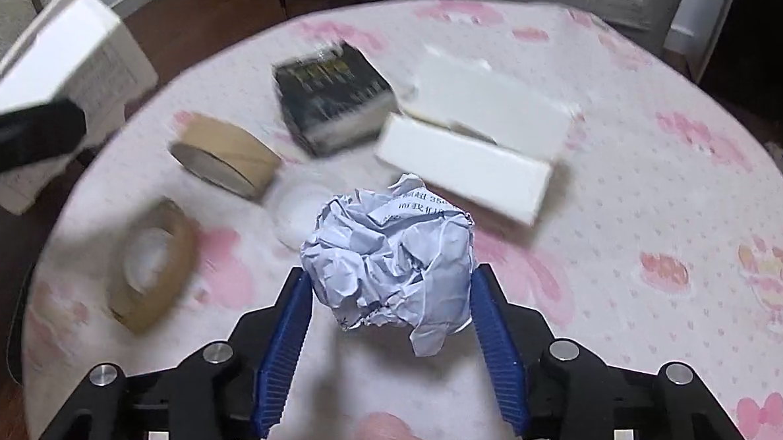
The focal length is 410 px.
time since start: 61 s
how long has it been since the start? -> it's been 61 seconds since the start.
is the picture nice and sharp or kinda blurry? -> a bit blurry, especially the background
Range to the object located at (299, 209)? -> approximately 0.189 m
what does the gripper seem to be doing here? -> it looks like it's picking up a crumpled piece of paper from the table.
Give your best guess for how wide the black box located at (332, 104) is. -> approximately 0.059 m
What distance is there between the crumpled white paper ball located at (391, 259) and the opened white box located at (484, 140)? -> approximately 0.080 m
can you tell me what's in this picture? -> a gripper with blue-lined fingers holds a crumpled piece of printed paper over a round table with a pink-patterned cloth, with rolls of brown tape and some boxes on it.
